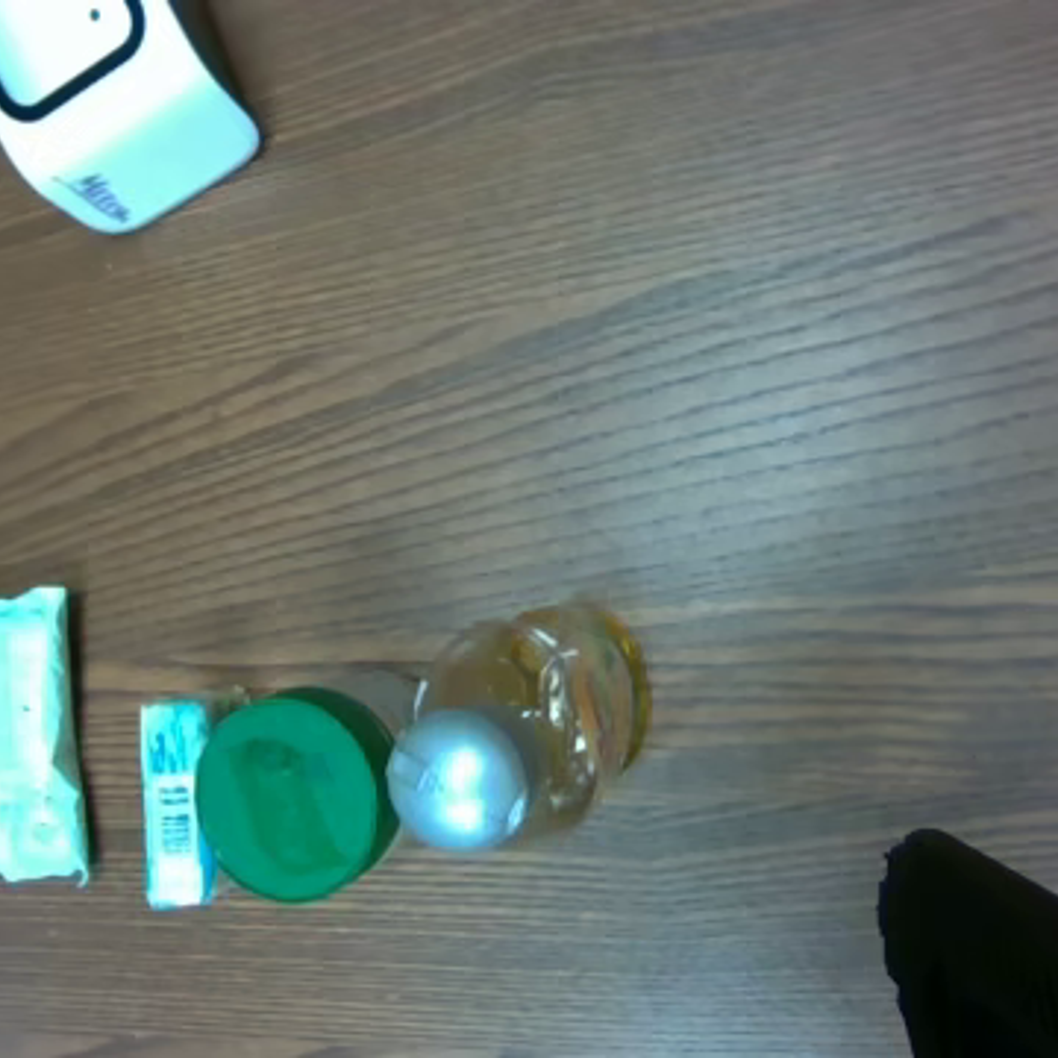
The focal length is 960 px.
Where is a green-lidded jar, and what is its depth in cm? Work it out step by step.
Location: (298, 818)
Edges: (289, 692), (304, 900)
Apparent size = √((304 - 289)² + (900 - 692)²) = 209 px
Real size ≈ 6.5 cm
Depth = focal length · real size / apparent size = 960 · 6.5 / 209 = 29.9 cm
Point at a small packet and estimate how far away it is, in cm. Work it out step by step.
Location: (174, 721)
Edges: (173, 700), (181, 906)
Apparent size = √((181 - 173)² + (906 - 700)²) = 206 px
Real size ≈ 7.5 cm
Depth = focal length · real size / apparent size = 960 · 7.5 / 206 = 35.0 cm
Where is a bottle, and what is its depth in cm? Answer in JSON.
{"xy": [527, 733], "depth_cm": 21.6}
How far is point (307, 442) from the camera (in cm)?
39.7
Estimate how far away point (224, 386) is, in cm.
41.1
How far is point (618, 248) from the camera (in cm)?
36.1
